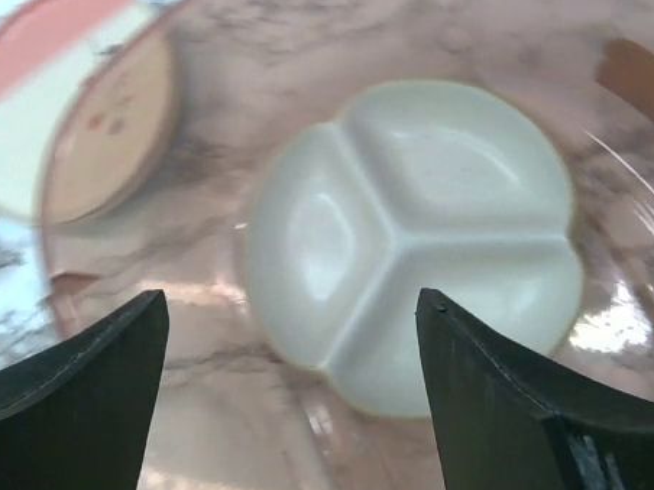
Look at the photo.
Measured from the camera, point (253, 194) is 17 inches away.
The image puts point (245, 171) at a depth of 17 inches.
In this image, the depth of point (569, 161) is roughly 14 inches.
